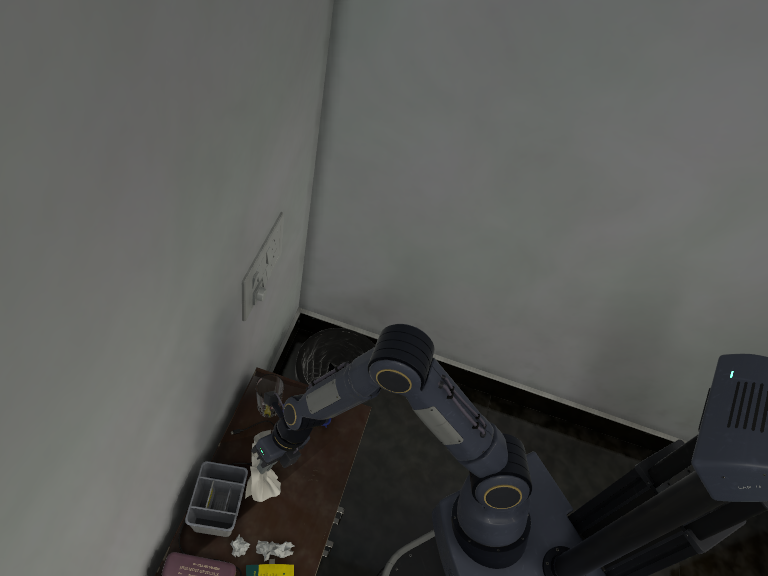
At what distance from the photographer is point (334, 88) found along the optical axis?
57.52 inches

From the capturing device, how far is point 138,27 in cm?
62.0

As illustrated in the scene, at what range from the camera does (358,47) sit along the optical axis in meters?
1.36

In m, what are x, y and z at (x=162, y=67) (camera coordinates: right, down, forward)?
(-0.246, -0.245, 0.693)

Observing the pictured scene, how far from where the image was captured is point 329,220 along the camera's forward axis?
5.940 feet

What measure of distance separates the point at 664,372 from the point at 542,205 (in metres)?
0.74

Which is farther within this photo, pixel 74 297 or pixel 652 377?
pixel 652 377

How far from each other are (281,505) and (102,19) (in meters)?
1.20

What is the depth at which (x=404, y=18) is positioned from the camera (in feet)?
4.21

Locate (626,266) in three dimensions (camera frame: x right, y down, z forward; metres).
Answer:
(0.632, -0.056, 1.624)

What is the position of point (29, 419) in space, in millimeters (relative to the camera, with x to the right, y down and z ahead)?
(-380, 141, 667)

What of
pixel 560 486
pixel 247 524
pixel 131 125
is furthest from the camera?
pixel 560 486

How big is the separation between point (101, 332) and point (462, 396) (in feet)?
1.89

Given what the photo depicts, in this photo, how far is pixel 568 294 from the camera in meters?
1.76

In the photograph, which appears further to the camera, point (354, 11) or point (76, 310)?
point (354, 11)

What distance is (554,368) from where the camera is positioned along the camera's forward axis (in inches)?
80.56

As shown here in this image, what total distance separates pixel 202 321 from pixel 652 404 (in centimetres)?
154.3

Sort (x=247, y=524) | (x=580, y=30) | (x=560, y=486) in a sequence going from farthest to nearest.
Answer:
(x=560, y=486) > (x=247, y=524) > (x=580, y=30)

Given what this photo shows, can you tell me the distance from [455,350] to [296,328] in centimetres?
56.8

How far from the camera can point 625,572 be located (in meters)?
1.22

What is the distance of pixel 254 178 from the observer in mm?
1171

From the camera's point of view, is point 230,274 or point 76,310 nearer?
point 76,310

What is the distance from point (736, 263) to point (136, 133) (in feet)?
4.62
